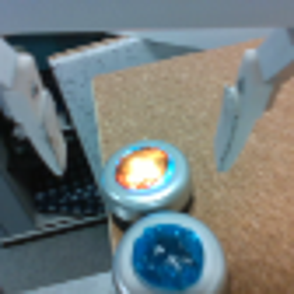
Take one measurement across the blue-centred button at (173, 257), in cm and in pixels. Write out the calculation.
True size ≈ 3.9 cm
Endpoints: (134, 257), (201, 257)
Apparent size = 201 − 134 = 67 px
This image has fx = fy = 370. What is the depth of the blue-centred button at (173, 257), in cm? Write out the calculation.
Depth = focal length × true size / apparent size = 370 × 3.9 / 67 = 21.5 cm
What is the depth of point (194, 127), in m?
0.35
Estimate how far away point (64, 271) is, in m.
1.65
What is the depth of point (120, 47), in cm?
102.9
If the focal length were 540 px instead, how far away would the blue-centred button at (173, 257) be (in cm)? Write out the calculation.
Depth = focal length × true size / apparent size = 540 × 3.9 / 67 = 31.4 cm
